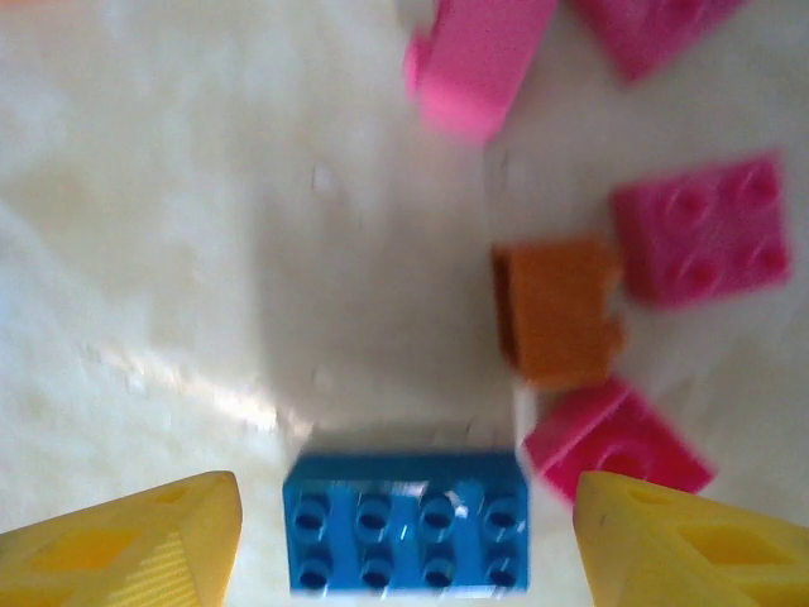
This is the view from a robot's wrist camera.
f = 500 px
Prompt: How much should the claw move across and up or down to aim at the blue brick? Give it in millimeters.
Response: left: 0 / down: 33

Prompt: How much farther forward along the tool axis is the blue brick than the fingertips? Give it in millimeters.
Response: 23

